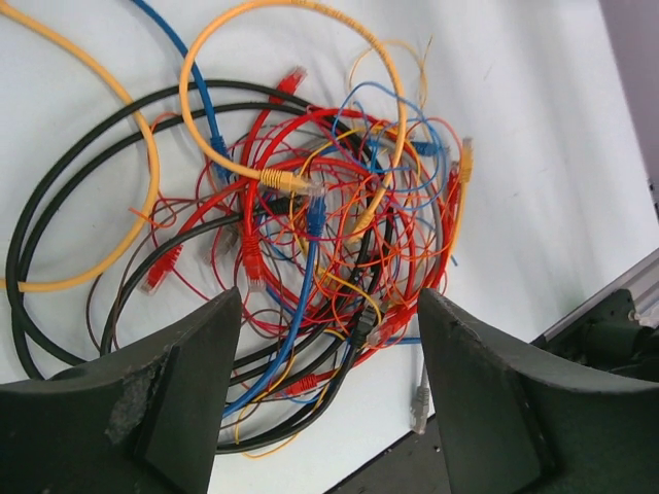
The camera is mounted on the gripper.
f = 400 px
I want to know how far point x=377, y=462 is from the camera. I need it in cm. 36.4 cm.
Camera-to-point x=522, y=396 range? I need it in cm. 6.8 cm.
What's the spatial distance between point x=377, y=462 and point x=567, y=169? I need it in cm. 41.3 cm.
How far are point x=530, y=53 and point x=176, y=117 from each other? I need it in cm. 42.3 cm.
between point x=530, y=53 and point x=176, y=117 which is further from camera Point x=530, y=53.
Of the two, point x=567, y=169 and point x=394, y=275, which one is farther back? Point x=567, y=169.
